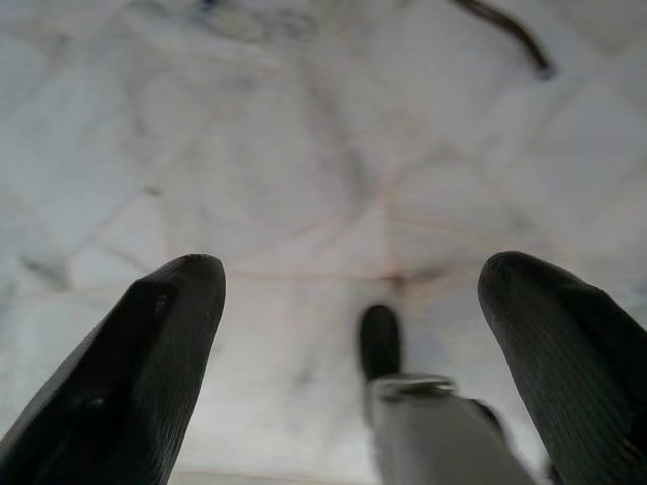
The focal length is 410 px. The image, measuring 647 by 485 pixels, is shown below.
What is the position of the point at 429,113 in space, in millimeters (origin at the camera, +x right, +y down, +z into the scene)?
(189, -246, 768)

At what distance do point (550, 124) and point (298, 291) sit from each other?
56.9 centimetres

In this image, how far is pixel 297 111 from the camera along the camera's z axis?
77.7cm

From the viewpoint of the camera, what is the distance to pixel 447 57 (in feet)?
2.60

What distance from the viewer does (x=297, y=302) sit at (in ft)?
2.22

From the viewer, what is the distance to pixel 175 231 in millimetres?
754

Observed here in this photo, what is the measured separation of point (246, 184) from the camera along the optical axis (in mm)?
758

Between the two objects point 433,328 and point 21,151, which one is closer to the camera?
point 433,328

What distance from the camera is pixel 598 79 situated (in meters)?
0.79

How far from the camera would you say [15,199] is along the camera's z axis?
0.81 meters

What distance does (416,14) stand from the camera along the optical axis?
80.4cm

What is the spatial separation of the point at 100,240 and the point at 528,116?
2.768 ft

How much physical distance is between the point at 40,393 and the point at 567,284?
88mm

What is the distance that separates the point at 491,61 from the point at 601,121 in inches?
9.32

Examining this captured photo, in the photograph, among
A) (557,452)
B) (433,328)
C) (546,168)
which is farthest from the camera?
(546,168)

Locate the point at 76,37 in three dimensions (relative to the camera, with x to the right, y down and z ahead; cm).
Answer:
(-51.6, -42.4, 83.3)

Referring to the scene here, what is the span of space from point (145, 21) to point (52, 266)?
518mm

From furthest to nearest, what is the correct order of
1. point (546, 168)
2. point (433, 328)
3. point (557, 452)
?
point (546, 168) > point (433, 328) > point (557, 452)

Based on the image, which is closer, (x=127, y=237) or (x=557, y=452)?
(x=557, y=452)

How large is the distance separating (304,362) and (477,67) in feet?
2.09

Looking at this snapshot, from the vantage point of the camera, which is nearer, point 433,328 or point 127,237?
point 433,328

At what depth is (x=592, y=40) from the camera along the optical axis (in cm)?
79.5

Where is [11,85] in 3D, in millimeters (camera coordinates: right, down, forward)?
(-648, -327, 835)
